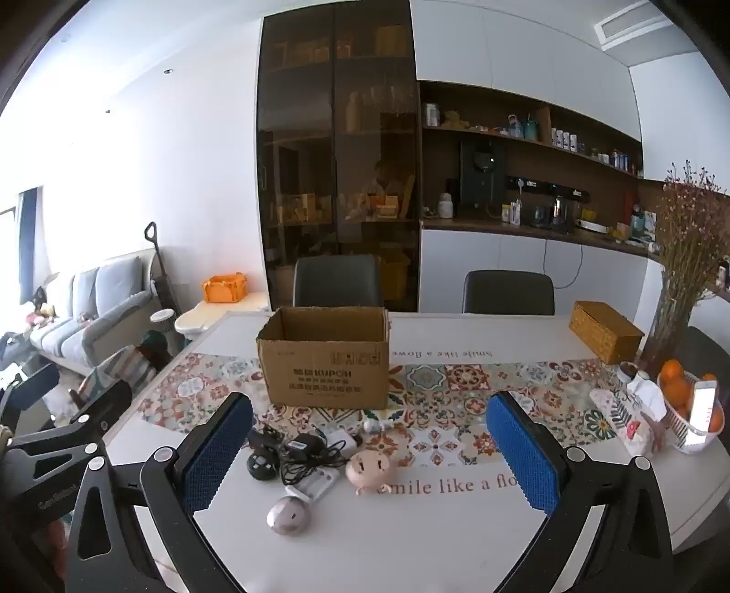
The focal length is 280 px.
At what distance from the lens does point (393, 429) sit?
18.35 inches

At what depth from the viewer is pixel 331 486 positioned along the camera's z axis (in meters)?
0.358

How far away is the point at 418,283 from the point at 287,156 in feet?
3.114

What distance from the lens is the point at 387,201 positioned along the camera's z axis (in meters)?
1.366

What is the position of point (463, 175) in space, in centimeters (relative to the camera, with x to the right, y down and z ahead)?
(54.0, -79.7, 141.1)

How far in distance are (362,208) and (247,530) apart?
1.389m

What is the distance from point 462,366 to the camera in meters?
0.635

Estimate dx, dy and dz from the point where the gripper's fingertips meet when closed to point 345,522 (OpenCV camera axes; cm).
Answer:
(-3.3, 24.3, 17.3)

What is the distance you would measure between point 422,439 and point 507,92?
5.201 feet

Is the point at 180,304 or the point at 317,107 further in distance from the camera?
the point at 180,304

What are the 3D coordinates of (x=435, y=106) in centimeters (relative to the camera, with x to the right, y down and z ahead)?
(36.4, -113.1, 119.5)

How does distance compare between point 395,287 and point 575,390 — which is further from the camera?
point 395,287

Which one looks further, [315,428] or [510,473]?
[315,428]

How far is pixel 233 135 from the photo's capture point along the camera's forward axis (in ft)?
4.890

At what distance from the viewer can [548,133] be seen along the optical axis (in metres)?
1.105

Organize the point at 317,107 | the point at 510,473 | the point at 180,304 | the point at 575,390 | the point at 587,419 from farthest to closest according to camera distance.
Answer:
the point at 180,304 → the point at 317,107 → the point at 575,390 → the point at 587,419 → the point at 510,473

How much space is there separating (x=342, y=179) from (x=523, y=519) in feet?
4.782

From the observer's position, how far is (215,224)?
174.4 cm

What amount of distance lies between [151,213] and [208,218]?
2.191 feet

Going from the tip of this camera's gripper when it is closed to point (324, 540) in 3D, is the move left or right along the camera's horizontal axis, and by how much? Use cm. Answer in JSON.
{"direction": "left", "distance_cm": 5.9}

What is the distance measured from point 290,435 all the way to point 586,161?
2.173 m

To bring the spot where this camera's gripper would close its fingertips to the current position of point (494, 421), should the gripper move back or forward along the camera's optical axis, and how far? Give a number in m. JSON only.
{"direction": "back", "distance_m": 0.032}

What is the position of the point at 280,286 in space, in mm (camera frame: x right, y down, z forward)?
(-509, -160, 1554)

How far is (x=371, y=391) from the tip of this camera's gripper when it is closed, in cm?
37.3

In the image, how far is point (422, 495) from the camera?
33.9 centimetres

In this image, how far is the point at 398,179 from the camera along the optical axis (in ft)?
4.246

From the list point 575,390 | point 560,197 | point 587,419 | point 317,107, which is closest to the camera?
point 587,419
